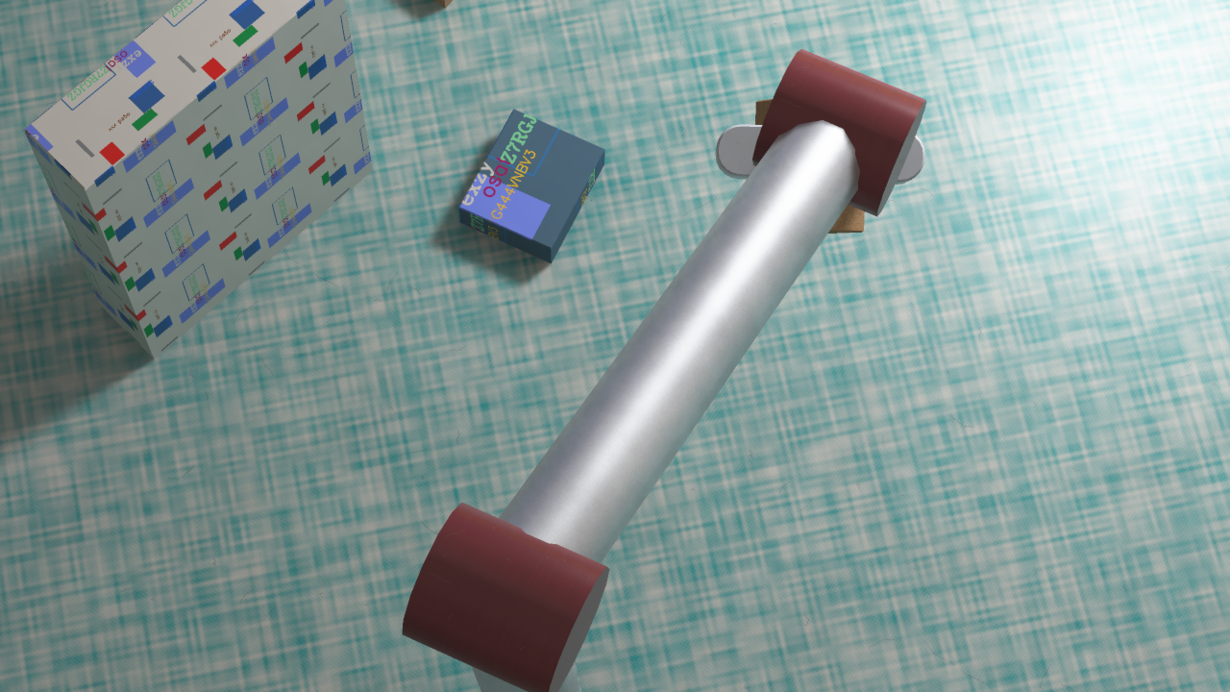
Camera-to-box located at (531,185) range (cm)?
180cm.

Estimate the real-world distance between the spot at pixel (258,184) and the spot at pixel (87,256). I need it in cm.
12cm.

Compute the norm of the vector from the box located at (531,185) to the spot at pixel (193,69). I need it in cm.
32cm.

